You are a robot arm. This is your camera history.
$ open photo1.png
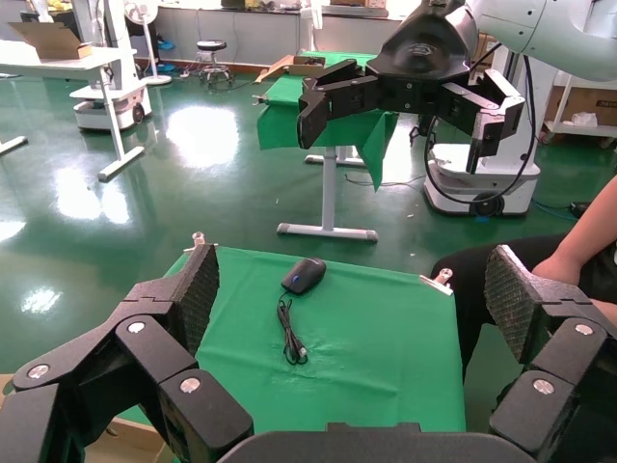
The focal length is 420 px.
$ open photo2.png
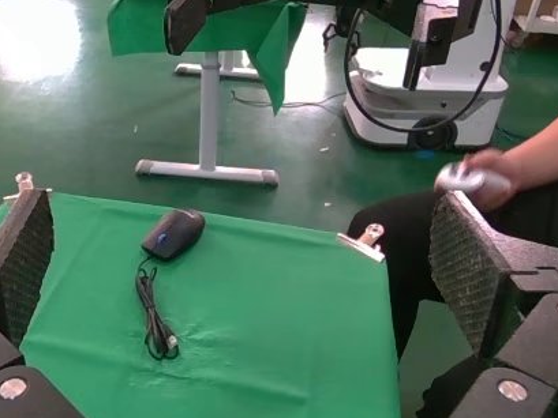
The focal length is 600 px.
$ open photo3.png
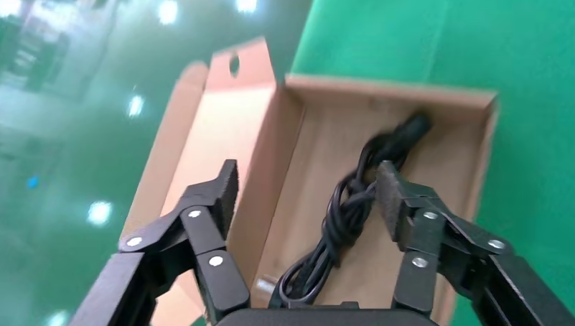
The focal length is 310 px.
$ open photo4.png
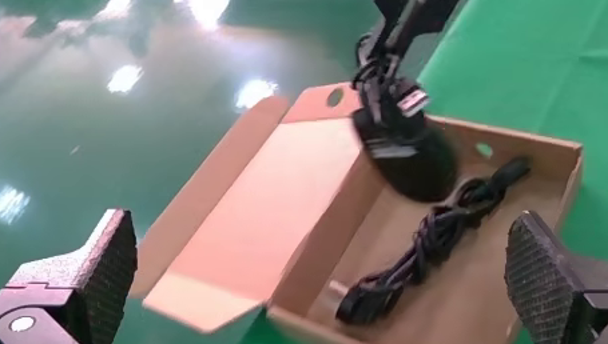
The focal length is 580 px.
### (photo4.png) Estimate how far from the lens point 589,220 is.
Roughly 0.50 m.

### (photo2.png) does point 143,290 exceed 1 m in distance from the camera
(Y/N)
N

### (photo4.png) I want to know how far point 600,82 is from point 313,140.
That's roughly 0.30 m.

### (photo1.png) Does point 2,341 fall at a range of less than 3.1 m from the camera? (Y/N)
Y

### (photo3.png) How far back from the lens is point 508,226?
That's 0.24 m.

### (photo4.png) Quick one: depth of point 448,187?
Approximately 0.53 m.

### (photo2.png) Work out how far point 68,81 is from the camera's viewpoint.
Looks like 3.05 m.

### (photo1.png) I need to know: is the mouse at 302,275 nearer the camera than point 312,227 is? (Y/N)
Y

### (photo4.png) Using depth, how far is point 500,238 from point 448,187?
Close to 0.06 m.

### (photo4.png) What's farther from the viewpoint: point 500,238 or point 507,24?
Point 507,24, it's more distant.

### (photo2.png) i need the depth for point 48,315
Point 48,315 sits about 0.73 m away.

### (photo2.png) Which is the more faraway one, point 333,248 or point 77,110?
point 77,110

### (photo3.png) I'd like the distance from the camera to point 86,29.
Looks like 0.64 m.

